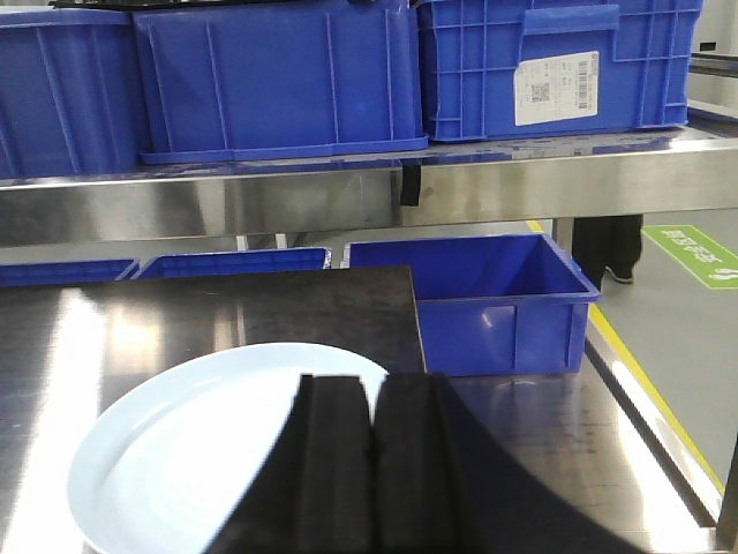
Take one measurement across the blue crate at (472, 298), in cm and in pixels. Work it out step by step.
True size ≈ 30.2 cm
Edge pixels: (470, 237), (475, 375)
Apparent size = √((475 − 470)² + (375 − 237)²) = 138 px
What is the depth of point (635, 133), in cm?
70.6
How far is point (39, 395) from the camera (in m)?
0.41
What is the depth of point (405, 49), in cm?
65.6
